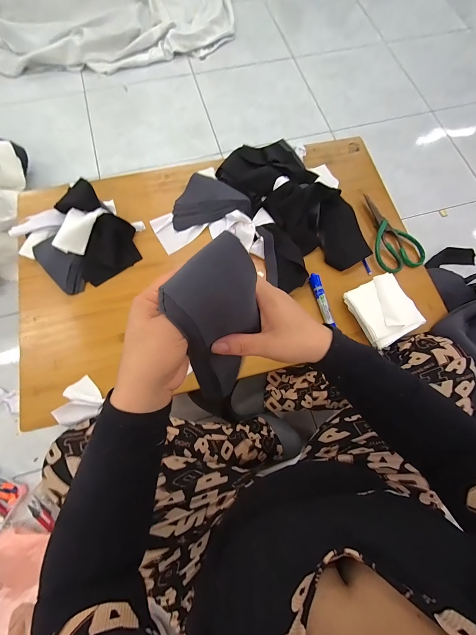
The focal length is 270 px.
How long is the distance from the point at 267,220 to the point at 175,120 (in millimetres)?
715

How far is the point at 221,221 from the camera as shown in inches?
22.48

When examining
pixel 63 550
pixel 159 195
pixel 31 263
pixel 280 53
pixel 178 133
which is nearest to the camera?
pixel 63 550

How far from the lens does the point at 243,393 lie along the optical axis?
557 millimetres

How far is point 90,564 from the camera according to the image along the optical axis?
242 millimetres

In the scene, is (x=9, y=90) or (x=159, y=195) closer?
(x=159, y=195)

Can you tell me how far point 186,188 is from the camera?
23.36 inches

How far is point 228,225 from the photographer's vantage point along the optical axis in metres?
0.560

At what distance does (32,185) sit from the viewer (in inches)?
34.33

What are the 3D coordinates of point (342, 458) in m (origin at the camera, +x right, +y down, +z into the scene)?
(0.158, 0.213, 0.408)

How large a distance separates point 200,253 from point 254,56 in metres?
1.360

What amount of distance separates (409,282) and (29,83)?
4.715ft

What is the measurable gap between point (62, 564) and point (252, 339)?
0.835 feet

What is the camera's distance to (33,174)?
0.876 meters

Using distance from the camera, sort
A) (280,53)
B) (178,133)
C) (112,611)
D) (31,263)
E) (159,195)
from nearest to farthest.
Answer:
(112,611) → (31,263) → (159,195) → (178,133) → (280,53)

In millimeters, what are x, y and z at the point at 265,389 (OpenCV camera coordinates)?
(55, 140, 530)

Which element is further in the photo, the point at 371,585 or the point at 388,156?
the point at 388,156

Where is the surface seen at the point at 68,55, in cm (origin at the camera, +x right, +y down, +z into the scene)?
(-61.4, -94.8, 102.7)

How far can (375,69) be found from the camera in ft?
3.784

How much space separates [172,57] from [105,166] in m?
0.558

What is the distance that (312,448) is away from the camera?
467 millimetres

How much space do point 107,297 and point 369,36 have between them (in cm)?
166.6

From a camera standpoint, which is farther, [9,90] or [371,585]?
[9,90]
